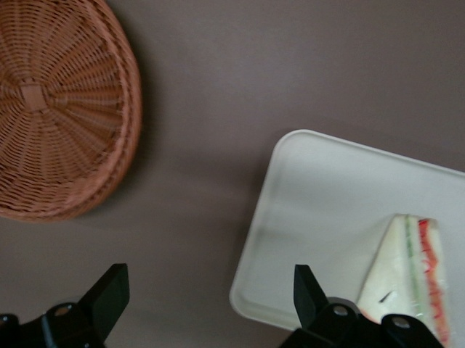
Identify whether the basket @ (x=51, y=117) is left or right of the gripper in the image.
left

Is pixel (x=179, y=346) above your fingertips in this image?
nope

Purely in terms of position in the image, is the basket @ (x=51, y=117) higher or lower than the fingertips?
higher

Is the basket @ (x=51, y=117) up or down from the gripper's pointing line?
up

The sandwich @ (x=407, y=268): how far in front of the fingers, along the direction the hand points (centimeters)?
15.3

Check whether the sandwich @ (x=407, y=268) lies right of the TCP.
yep

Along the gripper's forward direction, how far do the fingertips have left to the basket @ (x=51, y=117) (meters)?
0.199

